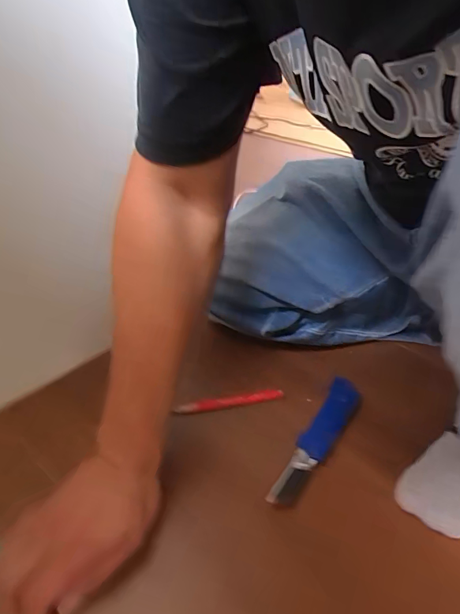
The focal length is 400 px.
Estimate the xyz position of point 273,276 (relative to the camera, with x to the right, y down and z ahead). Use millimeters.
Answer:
(58, -39, 503)

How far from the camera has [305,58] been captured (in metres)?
0.235

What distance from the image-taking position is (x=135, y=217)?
34.9 centimetres

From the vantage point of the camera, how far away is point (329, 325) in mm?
532

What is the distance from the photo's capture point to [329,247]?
0.478 m

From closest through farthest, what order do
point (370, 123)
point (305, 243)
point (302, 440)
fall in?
point (370, 123) → point (302, 440) → point (305, 243)

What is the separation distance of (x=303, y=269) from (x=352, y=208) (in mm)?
95

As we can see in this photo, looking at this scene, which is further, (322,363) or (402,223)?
(322,363)

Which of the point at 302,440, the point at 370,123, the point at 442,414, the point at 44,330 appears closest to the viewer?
the point at 370,123

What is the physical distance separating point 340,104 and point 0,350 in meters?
0.320

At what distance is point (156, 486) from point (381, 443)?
1.195ft

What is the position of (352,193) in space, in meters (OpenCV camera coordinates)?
(0.152, -0.139, 0.470)

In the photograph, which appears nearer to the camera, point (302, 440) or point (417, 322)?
point (302, 440)

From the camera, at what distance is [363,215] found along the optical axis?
1.493ft

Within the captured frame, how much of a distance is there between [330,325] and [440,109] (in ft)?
1.242

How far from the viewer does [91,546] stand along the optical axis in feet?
1.071

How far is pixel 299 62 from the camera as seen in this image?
0.789 feet

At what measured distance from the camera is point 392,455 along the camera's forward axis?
1.868 feet

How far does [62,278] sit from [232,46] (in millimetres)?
256

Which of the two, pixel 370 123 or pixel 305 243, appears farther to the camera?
pixel 305 243

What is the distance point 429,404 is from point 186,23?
569 mm

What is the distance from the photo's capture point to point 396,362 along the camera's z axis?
62.0cm

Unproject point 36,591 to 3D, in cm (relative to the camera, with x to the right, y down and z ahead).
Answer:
(-14.0, 21.0, 31.2)
